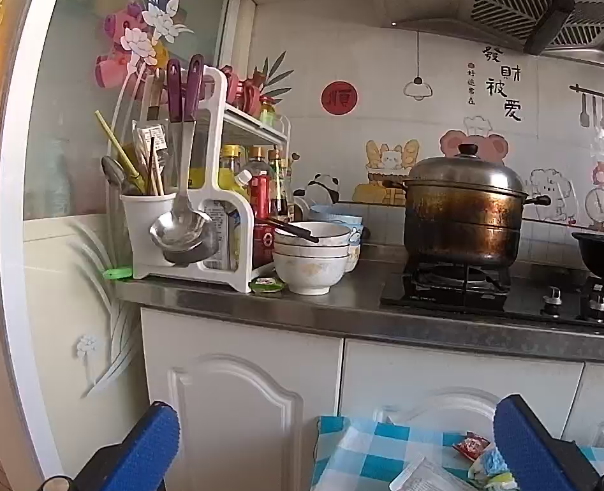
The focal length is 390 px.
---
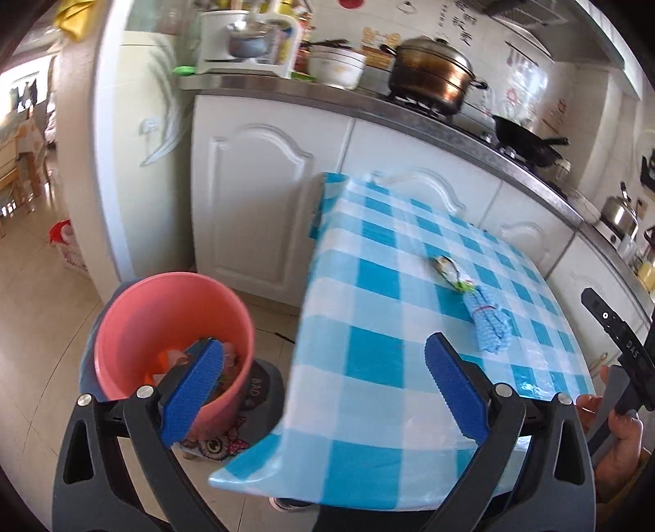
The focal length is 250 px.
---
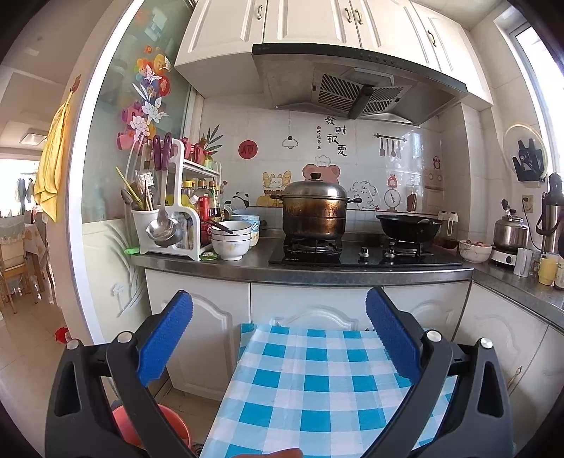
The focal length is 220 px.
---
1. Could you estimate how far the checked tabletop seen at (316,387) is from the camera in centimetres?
37.8
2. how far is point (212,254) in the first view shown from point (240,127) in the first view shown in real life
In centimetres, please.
26.8
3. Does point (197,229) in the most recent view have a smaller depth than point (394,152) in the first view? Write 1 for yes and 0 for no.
1
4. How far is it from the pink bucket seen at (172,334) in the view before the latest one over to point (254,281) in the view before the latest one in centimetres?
44.9
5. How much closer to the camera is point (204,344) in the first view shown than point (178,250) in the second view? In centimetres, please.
11.9
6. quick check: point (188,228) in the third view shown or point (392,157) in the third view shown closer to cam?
point (188,228) in the third view shown
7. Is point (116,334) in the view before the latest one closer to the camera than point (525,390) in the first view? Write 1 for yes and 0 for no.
1
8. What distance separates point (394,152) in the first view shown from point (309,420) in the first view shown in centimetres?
75.5
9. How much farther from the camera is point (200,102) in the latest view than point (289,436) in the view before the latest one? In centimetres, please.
91.7
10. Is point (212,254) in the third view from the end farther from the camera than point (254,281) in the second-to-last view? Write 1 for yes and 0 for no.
0
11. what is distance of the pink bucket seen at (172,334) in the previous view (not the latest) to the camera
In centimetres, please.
38.5
